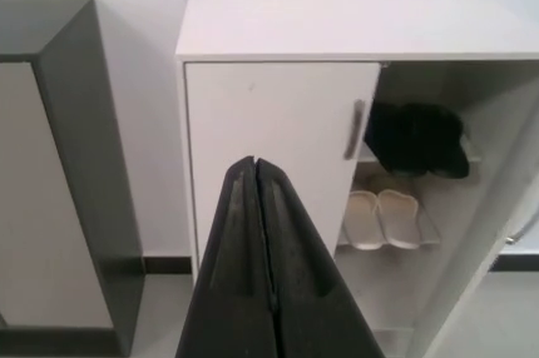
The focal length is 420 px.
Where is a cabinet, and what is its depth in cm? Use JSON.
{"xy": [349, 28], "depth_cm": 52.8}
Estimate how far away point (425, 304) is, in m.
0.80
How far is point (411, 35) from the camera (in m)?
0.51
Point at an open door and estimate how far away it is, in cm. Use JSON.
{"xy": [507, 220], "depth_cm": 58.0}
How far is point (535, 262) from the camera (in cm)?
107.5
